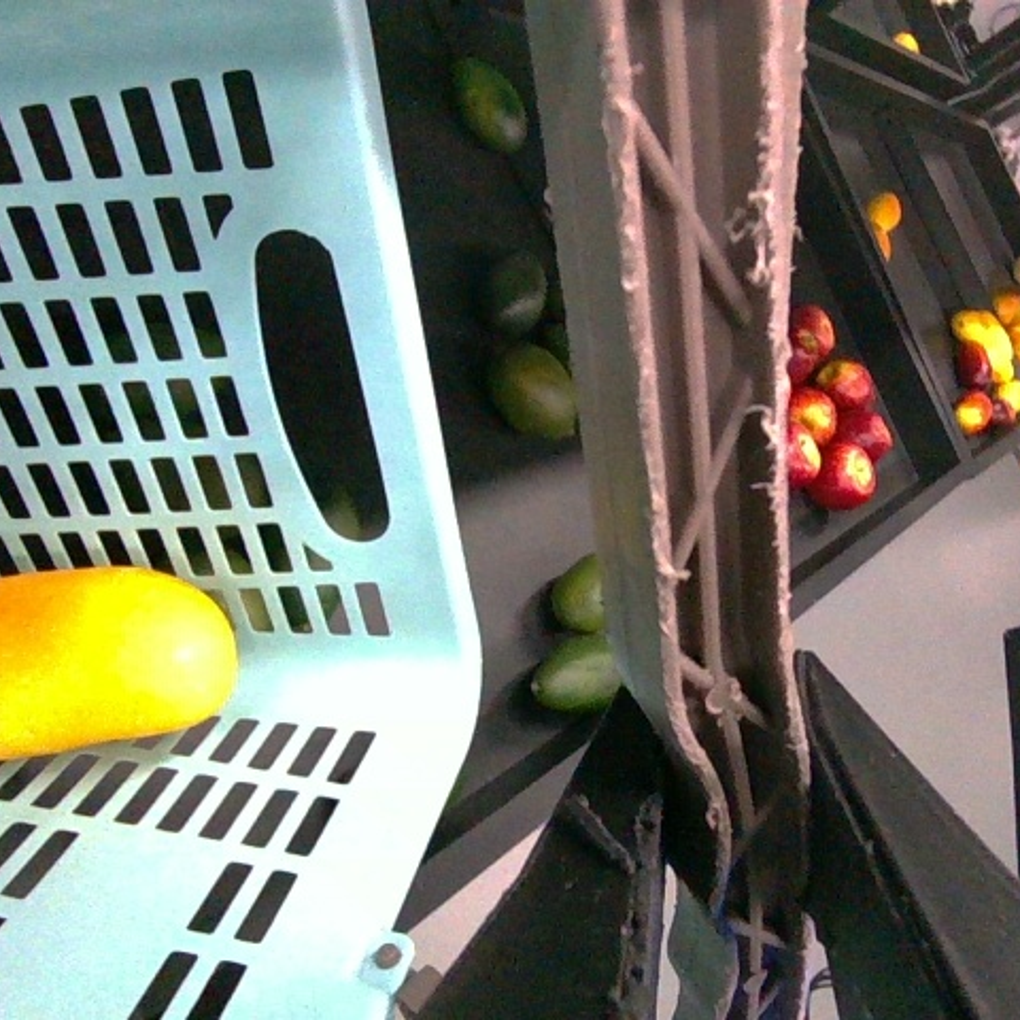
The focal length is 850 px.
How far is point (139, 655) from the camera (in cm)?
25.3
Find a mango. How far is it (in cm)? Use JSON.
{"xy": [81, 661], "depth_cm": 24.5}
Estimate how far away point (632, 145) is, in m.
0.060
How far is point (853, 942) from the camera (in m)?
0.071
